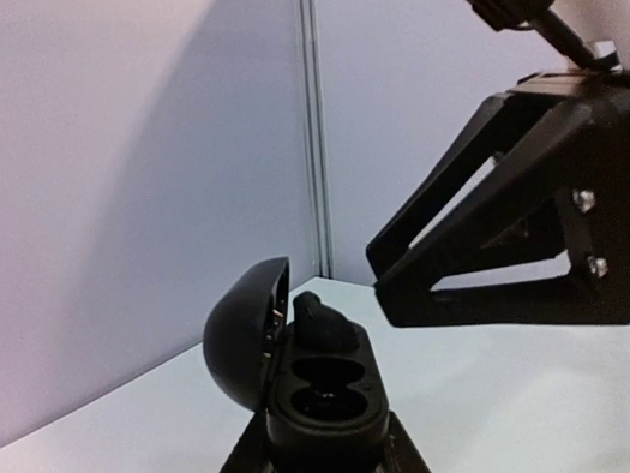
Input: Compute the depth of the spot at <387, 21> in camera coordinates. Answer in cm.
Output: around 72.2 centimeters
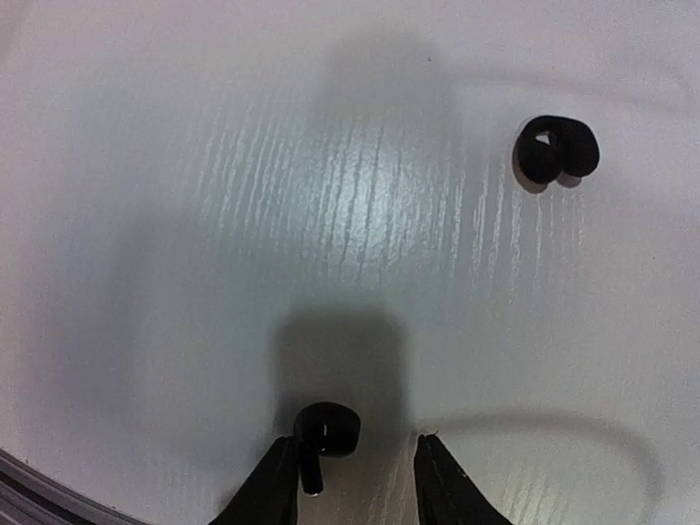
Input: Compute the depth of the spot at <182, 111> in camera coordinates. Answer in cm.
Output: around 10.7 centimeters
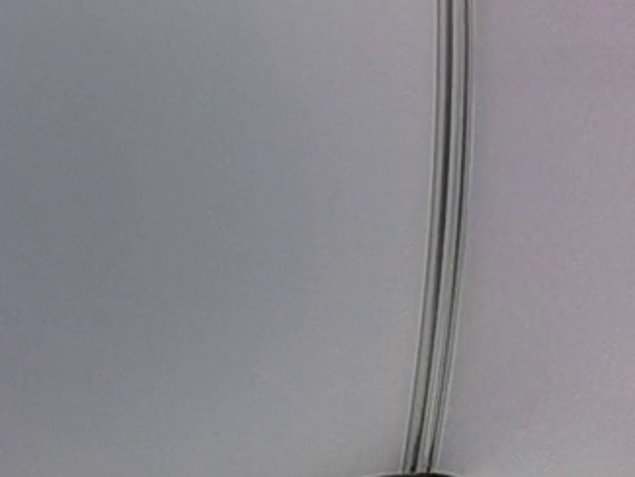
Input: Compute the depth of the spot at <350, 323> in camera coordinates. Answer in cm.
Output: around 68.1 centimeters
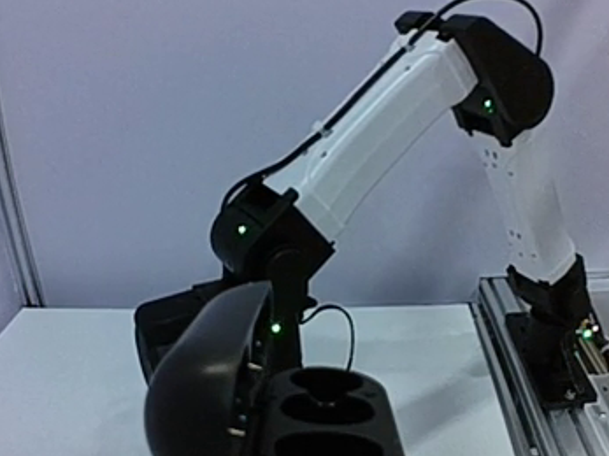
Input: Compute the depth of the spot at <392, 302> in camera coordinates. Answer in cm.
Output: around 91.1 centimeters
